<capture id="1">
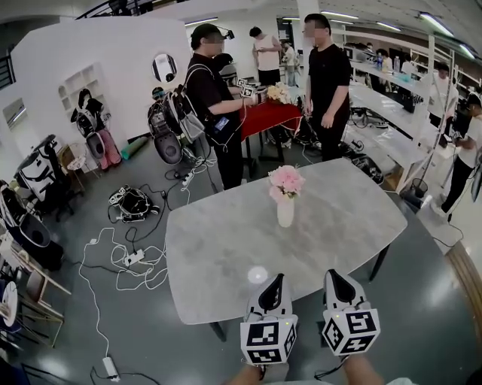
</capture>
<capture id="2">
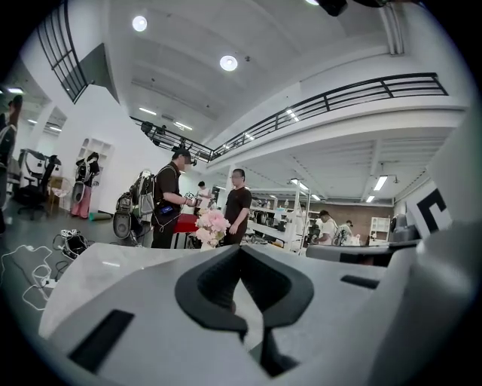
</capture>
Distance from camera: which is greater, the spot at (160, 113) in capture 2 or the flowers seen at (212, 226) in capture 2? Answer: The spot at (160, 113) in capture 2
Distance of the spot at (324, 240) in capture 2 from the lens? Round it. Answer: 1.8 metres
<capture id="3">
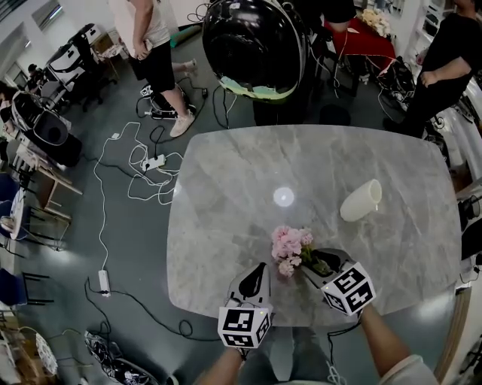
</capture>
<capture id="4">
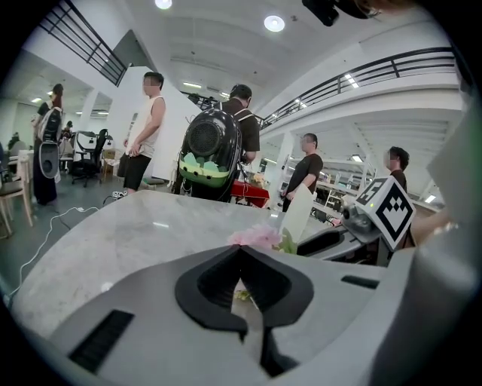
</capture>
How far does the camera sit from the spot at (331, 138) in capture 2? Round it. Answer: 1.4 metres
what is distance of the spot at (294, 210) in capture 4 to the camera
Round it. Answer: 0.3 metres
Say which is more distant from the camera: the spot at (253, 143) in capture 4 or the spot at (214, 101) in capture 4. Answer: The spot at (214, 101) in capture 4
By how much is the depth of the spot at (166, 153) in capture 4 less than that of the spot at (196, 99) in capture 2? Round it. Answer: 1.9 metres
